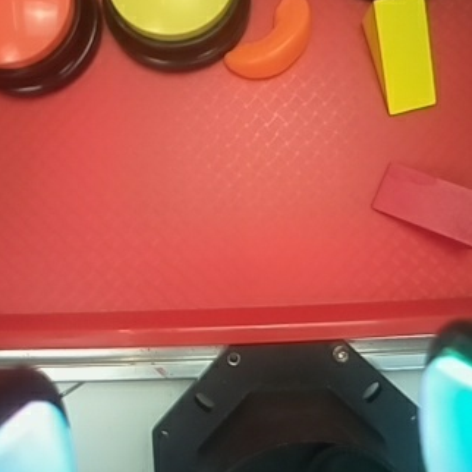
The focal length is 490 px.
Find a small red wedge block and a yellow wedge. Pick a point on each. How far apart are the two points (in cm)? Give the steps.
Small red wedge block: at (436, 204), depth: about 29.3 cm
Yellow wedge: at (402, 50), depth: about 29.5 cm
Difference in the image plane: about 9.7 cm
Depth difference = 29.5 - 29.3 = 0.2 cm
Straight-line distance = sqrt(difference in the image plane^2 + depth difference^2) = sqrt(9.7^2 + 0.2^2) = 9.7 cm
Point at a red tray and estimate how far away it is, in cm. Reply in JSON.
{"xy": [173, 245], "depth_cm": 30.3}
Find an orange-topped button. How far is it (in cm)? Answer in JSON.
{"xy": [16, 6], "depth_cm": 27.6}
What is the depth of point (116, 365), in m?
0.311
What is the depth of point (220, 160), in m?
0.306
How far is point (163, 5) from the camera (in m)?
0.277
